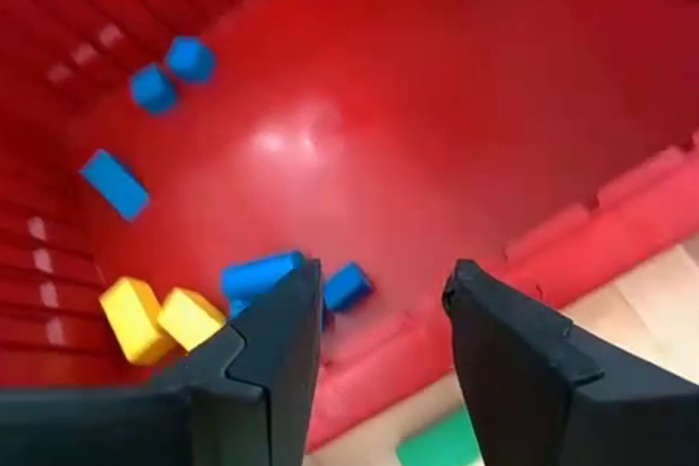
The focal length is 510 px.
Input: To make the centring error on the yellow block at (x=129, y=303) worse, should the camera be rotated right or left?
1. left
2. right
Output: 2
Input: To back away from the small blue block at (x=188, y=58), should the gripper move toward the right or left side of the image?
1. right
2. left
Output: 1
